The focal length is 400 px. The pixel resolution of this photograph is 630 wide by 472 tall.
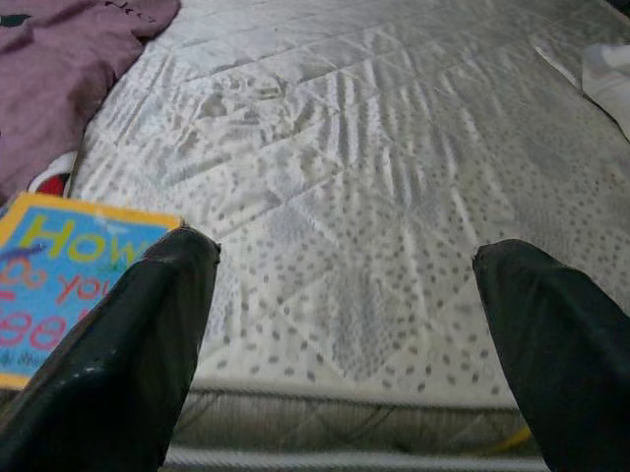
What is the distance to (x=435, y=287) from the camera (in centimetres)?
40.3

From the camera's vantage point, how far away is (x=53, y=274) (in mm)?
352

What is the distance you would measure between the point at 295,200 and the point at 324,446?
0.254m

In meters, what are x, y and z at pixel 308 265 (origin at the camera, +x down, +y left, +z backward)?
(0.033, 0.006, -0.403)

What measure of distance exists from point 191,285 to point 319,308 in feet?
0.980

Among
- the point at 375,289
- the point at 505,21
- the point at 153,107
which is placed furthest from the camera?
the point at 505,21

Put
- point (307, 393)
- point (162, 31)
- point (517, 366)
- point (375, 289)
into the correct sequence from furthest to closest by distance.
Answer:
point (162, 31), point (375, 289), point (307, 393), point (517, 366)

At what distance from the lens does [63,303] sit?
33.6cm

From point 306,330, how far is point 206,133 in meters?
0.308

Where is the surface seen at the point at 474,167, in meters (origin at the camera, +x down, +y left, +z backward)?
(-0.088, -0.218, -0.544)

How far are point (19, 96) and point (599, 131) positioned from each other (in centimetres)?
85.0

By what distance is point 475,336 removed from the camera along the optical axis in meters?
0.372

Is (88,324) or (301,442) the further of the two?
(301,442)

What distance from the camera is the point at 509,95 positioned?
0.699m

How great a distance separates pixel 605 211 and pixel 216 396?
0.524 meters

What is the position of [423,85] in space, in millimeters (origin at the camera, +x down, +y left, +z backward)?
(-252, -186, -684)

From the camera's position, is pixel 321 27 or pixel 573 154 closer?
pixel 573 154

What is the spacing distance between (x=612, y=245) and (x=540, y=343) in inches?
20.19

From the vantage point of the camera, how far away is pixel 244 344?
1.122ft

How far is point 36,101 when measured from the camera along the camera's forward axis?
1.565 feet

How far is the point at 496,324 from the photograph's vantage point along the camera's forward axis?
0.094 meters

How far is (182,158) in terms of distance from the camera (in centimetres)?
48.7

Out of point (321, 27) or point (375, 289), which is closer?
point (375, 289)
